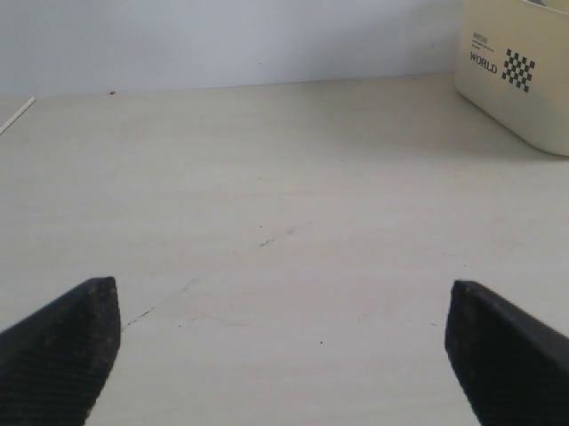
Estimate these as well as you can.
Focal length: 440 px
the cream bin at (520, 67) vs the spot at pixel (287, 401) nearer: spot at pixel (287, 401)
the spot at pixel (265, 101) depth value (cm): 62.2
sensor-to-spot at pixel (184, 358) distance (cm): 29.9
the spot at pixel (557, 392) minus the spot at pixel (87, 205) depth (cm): -37.1
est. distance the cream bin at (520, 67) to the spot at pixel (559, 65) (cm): 5.1
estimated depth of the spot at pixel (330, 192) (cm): 43.9
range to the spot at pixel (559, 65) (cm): 41.5
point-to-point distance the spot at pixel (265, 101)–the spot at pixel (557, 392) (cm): 57.5
